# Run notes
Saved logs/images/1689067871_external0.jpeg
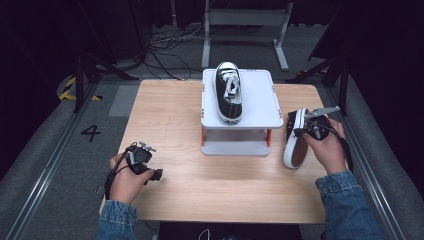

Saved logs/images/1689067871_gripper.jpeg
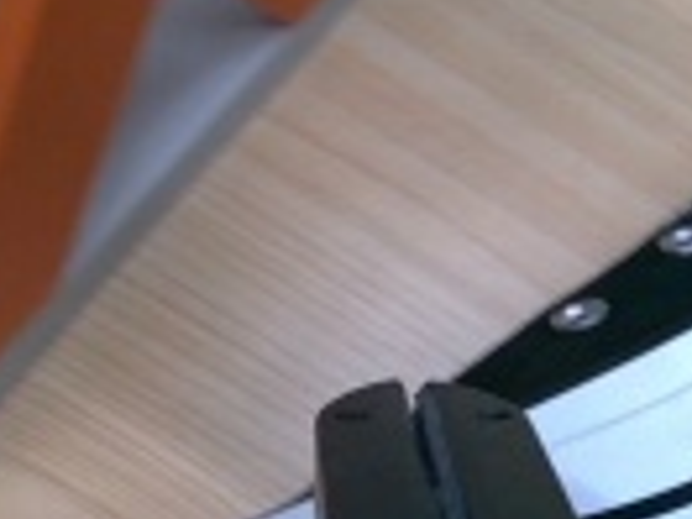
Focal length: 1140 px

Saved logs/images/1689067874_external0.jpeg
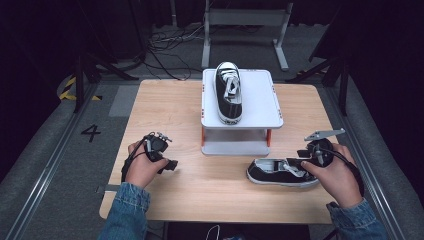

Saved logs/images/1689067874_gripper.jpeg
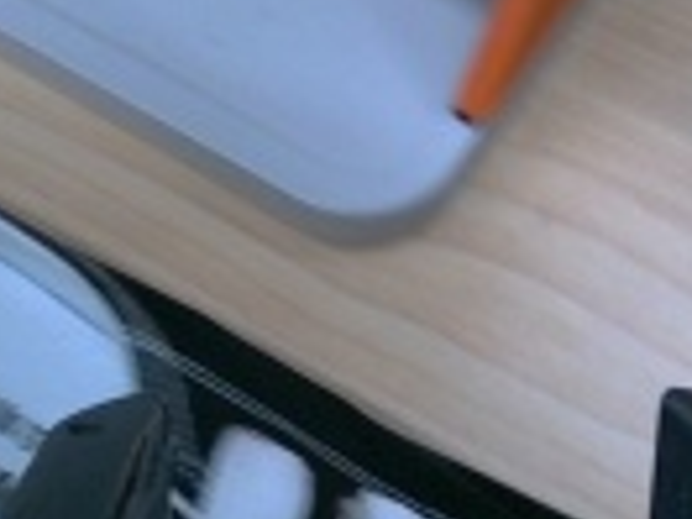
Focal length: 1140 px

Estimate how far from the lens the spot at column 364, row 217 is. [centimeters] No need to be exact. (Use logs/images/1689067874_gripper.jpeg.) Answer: The depth of the spot at column 364, row 217 is 22 cm.
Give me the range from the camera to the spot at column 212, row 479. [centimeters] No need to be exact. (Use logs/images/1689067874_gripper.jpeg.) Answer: The spot at column 212, row 479 appears at a camera distance of 19 cm.
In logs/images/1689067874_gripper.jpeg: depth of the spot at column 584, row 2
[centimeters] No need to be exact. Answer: The camera is separated from the spot at column 584, row 2 by 25 cm.
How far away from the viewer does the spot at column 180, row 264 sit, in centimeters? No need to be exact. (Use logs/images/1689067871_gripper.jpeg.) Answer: The distance from the camera to the spot at column 180, row 264 is 22 cm.
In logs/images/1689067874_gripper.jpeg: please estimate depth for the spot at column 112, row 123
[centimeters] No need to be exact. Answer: The camera sees the spot at column 112, row 123 at a depth of 24 cm.
